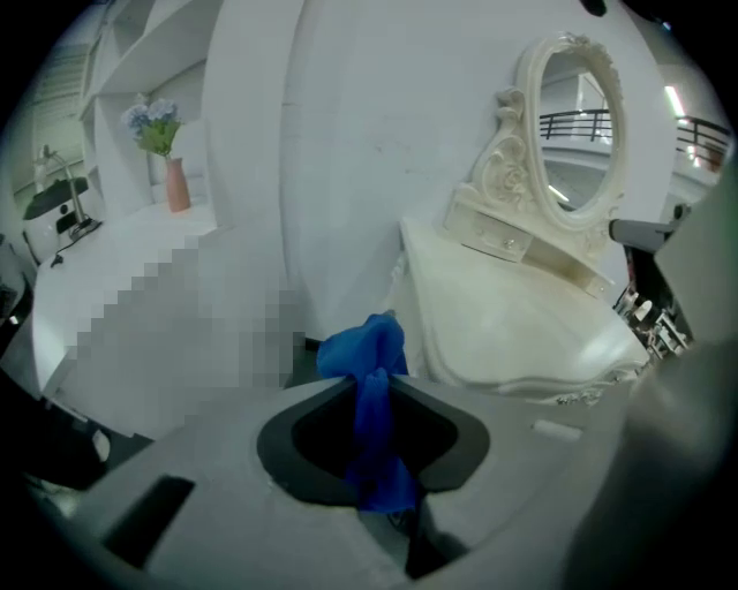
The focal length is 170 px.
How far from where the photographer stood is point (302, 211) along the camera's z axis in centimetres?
47.7

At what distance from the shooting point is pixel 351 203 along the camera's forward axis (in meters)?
0.46

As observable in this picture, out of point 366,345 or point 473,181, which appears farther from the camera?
point 473,181

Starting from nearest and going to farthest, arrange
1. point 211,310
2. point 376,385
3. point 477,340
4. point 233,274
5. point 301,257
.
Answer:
1. point 376,385
2. point 477,340
3. point 211,310
4. point 233,274
5. point 301,257

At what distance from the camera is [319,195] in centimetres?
44.6

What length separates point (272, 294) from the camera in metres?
0.54

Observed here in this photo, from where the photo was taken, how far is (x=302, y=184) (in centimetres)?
42.9

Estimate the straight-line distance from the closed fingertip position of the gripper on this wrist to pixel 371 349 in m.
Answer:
0.02

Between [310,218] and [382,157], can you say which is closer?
[382,157]

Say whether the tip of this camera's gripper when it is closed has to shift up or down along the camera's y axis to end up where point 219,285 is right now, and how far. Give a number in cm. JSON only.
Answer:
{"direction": "up", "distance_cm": 6.8}

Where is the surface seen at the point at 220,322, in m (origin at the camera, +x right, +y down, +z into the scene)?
(-0.342, 0.070, 0.327)

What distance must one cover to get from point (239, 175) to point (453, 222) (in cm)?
52.0

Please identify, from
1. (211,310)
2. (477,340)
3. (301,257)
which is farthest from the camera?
(301,257)

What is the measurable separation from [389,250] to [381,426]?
48.8 cm

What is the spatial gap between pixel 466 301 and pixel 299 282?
585 millimetres

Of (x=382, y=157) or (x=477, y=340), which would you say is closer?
(x=477, y=340)

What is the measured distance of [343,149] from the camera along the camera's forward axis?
14.50 inches

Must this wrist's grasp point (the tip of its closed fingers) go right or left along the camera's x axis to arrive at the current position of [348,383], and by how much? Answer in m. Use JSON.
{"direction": "left", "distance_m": 0.020}

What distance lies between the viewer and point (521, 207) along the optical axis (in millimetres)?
368

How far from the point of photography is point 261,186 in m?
0.36

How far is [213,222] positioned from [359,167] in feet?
1.19

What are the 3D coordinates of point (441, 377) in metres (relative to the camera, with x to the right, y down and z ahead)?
(0.061, 0.073, 0.132)

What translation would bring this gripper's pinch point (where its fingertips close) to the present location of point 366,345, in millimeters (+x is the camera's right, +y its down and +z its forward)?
(-10, -17, 5)

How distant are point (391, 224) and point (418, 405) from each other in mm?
477

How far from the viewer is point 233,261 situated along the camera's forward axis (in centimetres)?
34.3

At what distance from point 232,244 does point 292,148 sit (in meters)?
0.30

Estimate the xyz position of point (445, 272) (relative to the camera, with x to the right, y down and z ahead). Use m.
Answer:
(0.118, -0.030, 0.256)
